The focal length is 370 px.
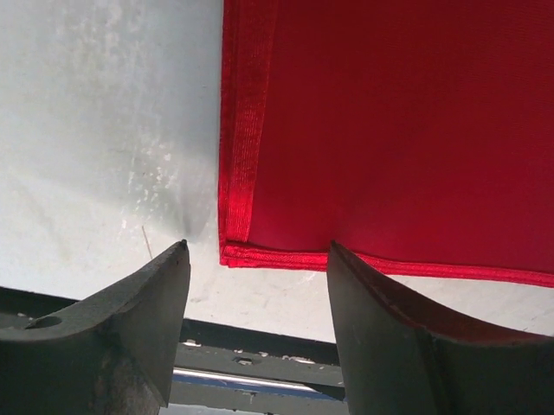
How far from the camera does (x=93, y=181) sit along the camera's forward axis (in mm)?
127

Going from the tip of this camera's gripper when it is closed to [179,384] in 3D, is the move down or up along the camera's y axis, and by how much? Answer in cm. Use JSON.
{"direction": "down", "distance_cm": 11.9}

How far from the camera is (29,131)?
0.11 meters

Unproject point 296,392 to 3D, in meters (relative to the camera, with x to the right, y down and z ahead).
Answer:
(0.015, 0.150, 0.301)

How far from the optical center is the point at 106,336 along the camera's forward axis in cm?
6.7

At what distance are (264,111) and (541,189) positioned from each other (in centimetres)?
10.7

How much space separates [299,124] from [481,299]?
154 mm

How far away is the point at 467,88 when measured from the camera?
0.11 m

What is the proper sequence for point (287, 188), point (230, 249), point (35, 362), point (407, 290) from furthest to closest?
point (230, 249), point (287, 188), point (407, 290), point (35, 362)

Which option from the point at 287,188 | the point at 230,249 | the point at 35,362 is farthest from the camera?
the point at 230,249

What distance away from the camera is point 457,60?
10.1 centimetres

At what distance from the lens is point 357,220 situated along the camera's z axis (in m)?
0.15

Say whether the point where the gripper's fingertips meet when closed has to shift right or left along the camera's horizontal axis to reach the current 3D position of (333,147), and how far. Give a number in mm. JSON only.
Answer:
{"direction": "right", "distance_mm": 26}

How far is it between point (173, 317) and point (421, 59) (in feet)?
0.34

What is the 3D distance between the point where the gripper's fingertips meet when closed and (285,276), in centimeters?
3.5

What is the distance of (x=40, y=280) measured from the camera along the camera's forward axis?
0.17 metres

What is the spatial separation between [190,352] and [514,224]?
19.4 centimetres

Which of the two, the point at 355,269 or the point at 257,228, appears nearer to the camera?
the point at 355,269

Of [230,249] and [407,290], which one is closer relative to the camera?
[407,290]

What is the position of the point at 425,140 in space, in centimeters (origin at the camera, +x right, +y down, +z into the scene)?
(4.7, -2.1, 12.0)

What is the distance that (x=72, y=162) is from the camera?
4.76 inches

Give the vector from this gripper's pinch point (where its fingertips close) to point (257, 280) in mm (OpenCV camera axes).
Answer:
(-2, 18, 31)

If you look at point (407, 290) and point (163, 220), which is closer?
point (407, 290)

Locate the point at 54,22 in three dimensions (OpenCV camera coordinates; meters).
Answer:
(-0.055, -0.046, 0.088)

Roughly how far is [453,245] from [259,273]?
86 mm

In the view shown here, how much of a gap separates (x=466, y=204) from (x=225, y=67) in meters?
0.10

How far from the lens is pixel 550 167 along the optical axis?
131 mm
